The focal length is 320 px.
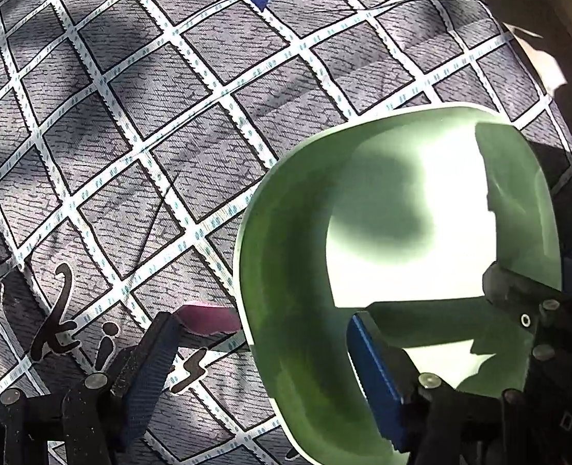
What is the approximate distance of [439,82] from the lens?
5.40 inches

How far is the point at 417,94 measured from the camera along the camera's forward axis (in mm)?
138

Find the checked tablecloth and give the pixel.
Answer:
(105, 128)

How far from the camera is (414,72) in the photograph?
13.7 cm

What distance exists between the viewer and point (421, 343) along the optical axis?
0.118 m

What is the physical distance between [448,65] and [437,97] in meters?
0.023

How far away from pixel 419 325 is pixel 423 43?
14.0 cm

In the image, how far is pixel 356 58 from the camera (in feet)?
0.448

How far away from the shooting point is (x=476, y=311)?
0.386 feet

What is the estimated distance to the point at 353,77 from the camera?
0.451ft

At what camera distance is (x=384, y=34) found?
13.5cm

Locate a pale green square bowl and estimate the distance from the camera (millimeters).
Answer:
(296, 278), 120 millimeters

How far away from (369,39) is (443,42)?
0.045m

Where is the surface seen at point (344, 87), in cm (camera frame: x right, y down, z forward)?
(2.8, -6.8, 13.8)

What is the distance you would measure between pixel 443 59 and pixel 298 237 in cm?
12.6

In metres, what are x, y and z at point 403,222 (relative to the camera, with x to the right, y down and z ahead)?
(0.047, -0.004, 0.121)
